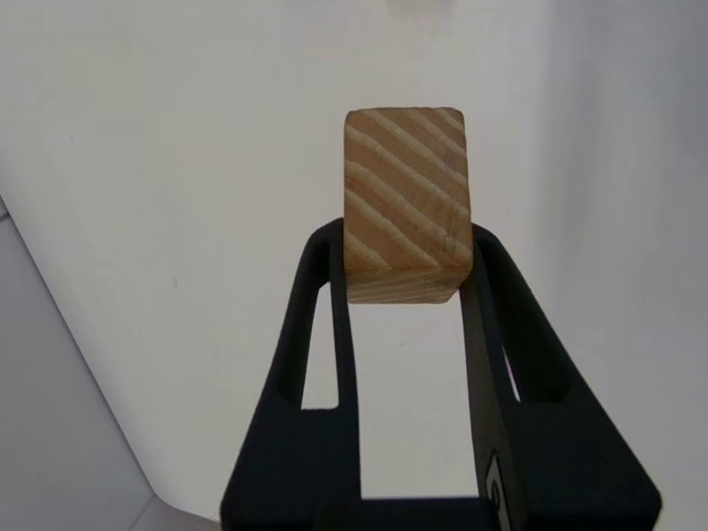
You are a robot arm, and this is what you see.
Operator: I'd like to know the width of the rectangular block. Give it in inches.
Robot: About 1.0 in across.
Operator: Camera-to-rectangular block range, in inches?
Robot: Estimated at 4.3 in.
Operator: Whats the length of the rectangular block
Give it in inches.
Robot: I'd say 1.7 in.
